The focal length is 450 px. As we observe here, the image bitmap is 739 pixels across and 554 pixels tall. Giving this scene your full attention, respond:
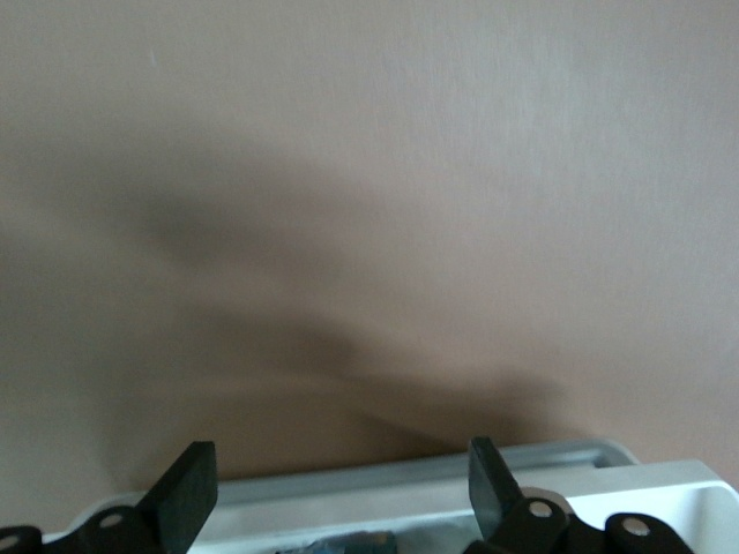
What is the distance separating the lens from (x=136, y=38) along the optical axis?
178 millimetres

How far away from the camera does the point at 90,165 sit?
193 mm

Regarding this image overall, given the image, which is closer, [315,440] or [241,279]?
[241,279]

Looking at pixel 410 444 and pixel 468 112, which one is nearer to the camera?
pixel 468 112

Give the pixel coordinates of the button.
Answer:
(352, 544)

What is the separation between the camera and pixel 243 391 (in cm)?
22.6

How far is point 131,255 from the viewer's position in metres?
0.205

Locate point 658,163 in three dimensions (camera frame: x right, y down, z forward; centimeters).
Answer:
(12.6, -5.2, 19.5)

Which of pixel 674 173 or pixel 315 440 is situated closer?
pixel 674 173

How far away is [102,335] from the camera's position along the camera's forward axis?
21.6 centimetres

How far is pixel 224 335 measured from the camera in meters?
0.217

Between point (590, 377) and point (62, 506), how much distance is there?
29.3cm

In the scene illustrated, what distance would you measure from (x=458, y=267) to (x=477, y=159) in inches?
1.91

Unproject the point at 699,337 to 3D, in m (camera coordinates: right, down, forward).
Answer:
(0.162, 0.028, 0.221)

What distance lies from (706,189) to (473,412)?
15.0 cm

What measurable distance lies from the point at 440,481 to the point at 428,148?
160mm

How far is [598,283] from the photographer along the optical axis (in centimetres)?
21.1

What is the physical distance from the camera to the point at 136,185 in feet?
0.641
